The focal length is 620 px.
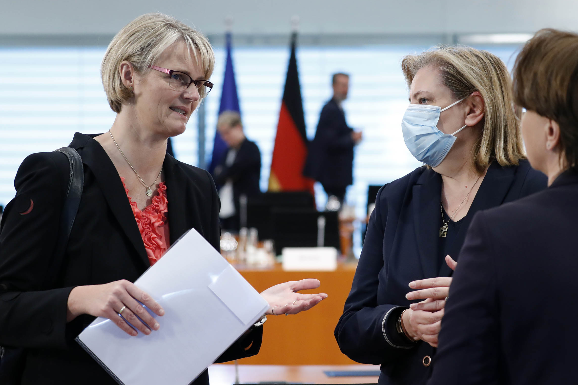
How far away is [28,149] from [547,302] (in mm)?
9205

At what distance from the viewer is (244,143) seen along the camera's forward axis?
7.22 metres

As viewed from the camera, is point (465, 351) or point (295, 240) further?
point (295, 240)

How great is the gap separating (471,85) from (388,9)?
751 centimetres

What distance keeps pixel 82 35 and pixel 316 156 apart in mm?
3862

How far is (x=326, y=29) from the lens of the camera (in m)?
8.74

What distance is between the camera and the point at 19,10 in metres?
8.82

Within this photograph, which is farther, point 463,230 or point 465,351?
point 463,230

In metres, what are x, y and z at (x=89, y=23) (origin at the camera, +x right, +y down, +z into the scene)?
(-2.81, -2.38, 8.79)

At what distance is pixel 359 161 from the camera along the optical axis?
903 cm

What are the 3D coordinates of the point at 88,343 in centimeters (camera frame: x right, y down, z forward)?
(-41, 31, 126)

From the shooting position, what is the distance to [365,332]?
148cm

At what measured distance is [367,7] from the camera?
28.5ft

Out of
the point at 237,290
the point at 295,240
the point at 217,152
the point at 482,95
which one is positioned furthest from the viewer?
the point at 217,152

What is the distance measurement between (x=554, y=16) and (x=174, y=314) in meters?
8.81

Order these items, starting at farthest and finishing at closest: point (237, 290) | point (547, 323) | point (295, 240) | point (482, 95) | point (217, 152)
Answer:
point (217, 152)
point (295, 240)
point (482, 95)
point (237, 290)
point (547, 323)

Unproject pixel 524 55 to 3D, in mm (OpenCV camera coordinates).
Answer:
(410, -238, 1066)

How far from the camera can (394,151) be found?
8.99m

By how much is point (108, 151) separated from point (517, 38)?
8227mm

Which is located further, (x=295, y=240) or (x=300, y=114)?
(x=300, y=114)

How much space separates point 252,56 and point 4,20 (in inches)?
139

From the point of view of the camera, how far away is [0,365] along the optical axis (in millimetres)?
1368

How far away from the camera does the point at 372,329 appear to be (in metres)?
1.46
